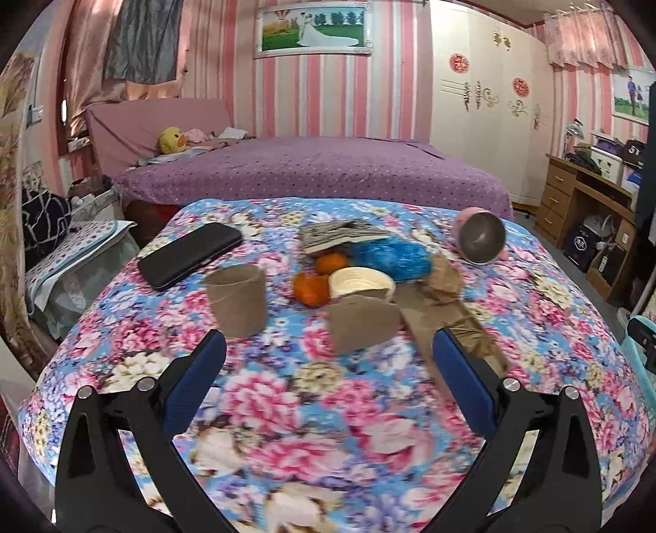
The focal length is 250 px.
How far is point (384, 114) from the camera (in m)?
2.45
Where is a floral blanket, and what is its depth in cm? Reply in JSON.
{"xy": [328, 410], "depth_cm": 15.5}
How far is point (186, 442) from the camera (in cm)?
11.9
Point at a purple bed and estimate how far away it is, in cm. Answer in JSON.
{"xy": [312, 168], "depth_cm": 97.2}
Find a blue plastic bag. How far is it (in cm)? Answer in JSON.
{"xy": [394, 254], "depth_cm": 25.9}
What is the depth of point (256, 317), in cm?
21.0
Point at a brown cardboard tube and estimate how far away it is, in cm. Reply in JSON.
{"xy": [236, 299], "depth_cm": 19.4}
